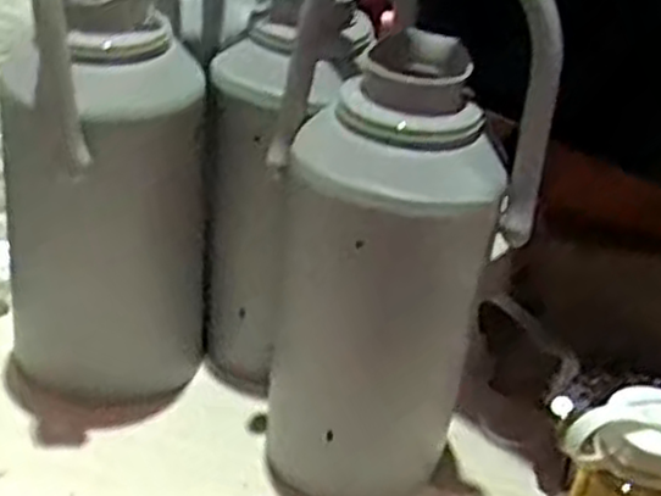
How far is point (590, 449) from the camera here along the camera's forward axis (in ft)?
2.064

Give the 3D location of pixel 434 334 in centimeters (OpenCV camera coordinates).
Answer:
(8.1, 6.7, 74.4)

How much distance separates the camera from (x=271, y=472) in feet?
2.590

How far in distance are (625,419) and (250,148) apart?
1.168 feet

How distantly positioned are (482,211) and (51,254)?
33.9cm

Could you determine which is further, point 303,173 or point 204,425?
point 204,425

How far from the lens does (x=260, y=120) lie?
0.752m

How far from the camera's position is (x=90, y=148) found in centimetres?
68.6

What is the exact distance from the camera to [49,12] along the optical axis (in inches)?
25.10

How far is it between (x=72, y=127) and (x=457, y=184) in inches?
10.86

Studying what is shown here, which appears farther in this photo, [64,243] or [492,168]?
[64,243]

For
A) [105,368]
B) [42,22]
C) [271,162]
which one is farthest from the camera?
[105,368]

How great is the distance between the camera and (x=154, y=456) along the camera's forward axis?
78.2 centimetres

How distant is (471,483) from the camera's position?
81.6cm

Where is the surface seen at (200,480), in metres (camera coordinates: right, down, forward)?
(-0.105, 0.188, 0.769)

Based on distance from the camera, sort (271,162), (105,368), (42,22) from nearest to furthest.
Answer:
(42,22) → (271,162) → (105,368)

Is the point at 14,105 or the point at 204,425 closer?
the point at 14,105

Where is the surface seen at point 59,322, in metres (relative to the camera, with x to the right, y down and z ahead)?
(-0.224, 0.061, 0.784)

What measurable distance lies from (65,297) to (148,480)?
0.162 m

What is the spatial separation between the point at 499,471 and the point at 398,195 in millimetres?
288

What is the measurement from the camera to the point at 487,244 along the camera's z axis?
69.4 cm

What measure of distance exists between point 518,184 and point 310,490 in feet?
0.985

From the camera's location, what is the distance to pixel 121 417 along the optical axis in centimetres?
81.6
